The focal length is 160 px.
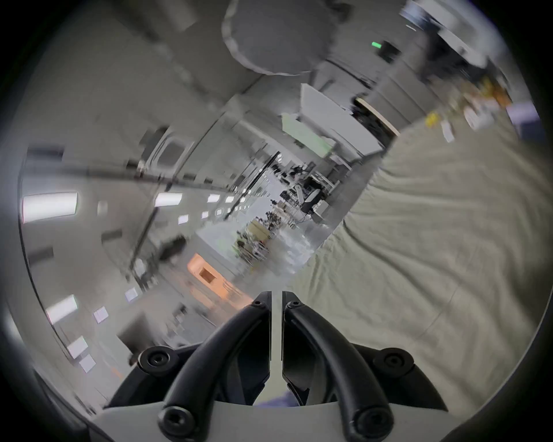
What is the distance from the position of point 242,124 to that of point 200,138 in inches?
69.40

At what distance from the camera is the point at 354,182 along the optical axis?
9.594ft

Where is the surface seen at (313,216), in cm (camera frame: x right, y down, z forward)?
(89.0, -13.4, 394.0)

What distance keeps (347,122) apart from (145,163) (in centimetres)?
380.5

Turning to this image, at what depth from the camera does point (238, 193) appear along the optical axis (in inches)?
300.01

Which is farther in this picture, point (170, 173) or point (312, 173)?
point (312, 173)

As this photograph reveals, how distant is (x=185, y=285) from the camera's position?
20.984ft

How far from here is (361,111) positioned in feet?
9.818

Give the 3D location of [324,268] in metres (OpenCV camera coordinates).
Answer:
(0.226, 0.225, 0.741)

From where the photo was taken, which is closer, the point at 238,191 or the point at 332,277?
the point at 332,277

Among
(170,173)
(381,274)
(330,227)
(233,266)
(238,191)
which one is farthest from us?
(238,191)

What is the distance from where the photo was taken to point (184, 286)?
20.714 ft

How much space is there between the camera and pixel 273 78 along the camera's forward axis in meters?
5.638

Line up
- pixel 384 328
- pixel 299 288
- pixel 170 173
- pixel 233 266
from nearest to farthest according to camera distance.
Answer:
pixel 384 328 → pixel 299 288 → pixel 170 173 → pixel 233 266

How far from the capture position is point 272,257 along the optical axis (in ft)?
15.518

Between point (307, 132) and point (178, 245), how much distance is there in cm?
668.3

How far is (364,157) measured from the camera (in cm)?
299.1

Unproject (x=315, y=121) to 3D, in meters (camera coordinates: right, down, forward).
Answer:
(0.848, -2.224, 3.121)

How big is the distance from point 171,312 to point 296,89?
37.292 feet

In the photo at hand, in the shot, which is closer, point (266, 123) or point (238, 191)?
point (266, 123)

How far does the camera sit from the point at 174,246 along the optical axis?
6.181 m

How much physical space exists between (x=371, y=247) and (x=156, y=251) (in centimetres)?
726.7

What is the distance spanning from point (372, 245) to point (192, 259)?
772.1 cm
